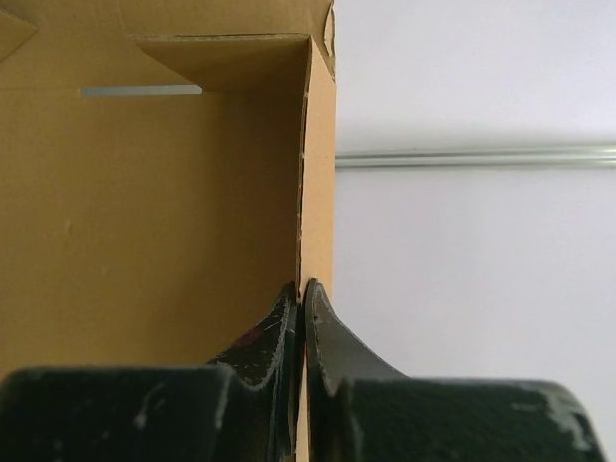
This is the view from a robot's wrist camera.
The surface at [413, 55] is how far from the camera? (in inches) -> The camera is 23.4 in from the surface at [413, 55].
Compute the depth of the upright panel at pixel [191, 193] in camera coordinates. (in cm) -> Approximately 18.9 cm.
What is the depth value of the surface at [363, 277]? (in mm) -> 690 mm from the camera.
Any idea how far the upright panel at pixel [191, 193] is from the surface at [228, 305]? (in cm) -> approx 5.7 cm
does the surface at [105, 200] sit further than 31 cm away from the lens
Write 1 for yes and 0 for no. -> 0
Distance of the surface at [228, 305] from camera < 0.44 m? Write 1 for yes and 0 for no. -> 1
